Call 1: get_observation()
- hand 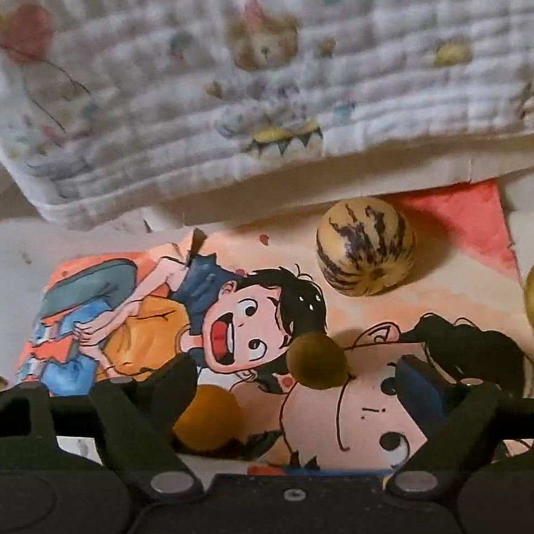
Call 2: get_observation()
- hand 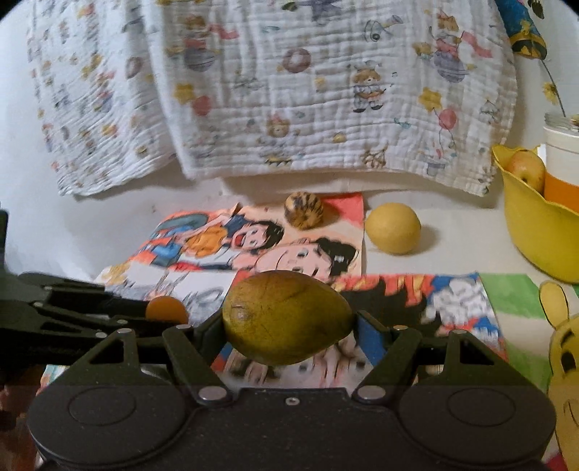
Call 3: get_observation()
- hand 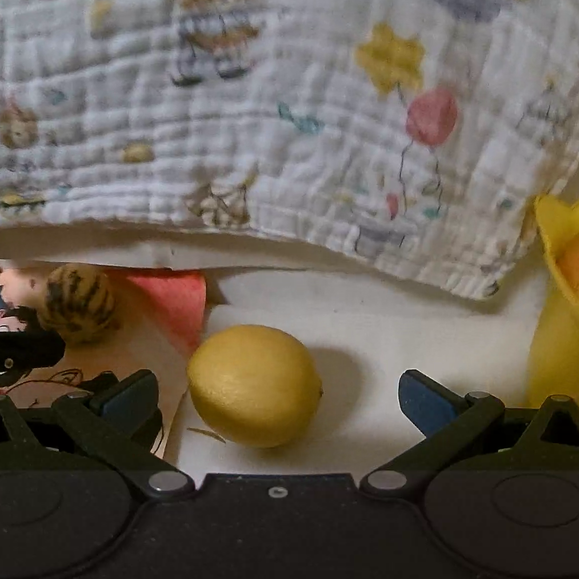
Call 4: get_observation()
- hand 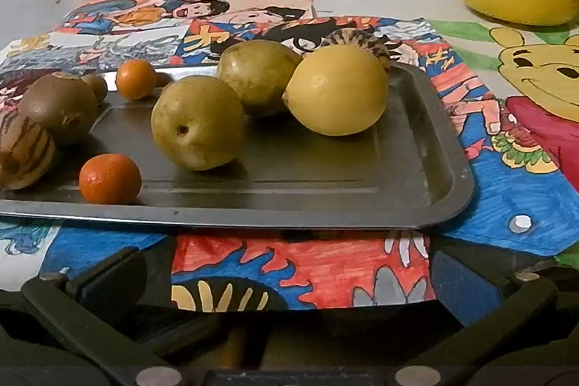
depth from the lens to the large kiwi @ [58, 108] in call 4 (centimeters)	26.7
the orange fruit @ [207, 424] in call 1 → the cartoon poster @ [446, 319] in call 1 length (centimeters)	12.9
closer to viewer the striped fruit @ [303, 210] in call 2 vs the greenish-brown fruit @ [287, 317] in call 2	greenish-brown fruit
